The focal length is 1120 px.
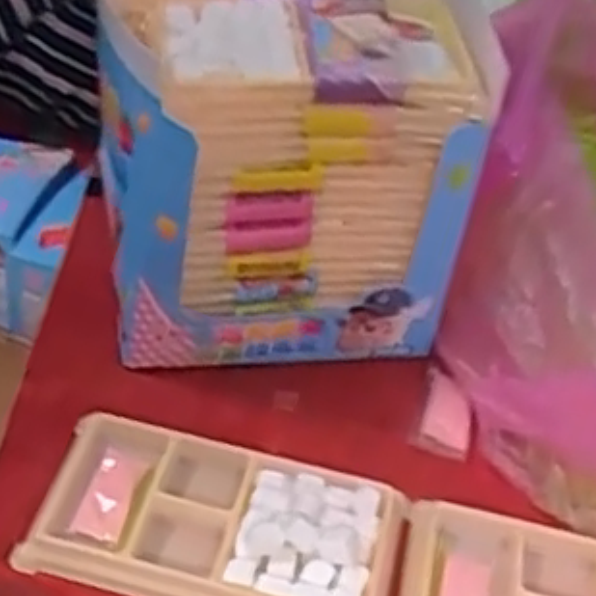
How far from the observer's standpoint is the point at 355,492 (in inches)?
17.69

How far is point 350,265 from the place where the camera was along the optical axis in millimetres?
501

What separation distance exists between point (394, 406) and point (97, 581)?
16.2 centimetres

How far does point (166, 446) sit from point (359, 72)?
172mm

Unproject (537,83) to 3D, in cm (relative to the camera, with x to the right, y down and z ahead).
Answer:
(10.4, -9.4, 49.7)

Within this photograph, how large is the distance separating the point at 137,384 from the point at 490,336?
0.16m

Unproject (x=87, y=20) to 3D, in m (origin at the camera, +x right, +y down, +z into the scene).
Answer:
(-0.222, -0.294, 1.174)

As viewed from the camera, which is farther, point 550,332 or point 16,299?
point 16,299

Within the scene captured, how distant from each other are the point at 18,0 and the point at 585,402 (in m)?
0.96

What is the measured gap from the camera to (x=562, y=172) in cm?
49.3

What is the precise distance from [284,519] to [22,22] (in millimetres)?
919

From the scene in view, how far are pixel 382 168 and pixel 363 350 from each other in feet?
0.31

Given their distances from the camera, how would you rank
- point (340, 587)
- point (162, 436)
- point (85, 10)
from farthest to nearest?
point (85, 10), point (162, 436), point (340, 587)

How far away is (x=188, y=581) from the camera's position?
1.343ft

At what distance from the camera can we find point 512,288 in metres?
0.46

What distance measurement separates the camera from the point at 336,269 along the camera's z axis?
50.2 centimetres

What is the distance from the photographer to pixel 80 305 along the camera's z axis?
0.56 meters

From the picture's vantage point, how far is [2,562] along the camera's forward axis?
415 millimetres

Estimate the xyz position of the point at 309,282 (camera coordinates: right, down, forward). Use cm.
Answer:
(0.5, -0.7, 50.3)

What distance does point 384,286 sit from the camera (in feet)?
1.66

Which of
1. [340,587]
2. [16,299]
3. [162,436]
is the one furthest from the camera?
[16,299]

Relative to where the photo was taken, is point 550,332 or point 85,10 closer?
point 550,332
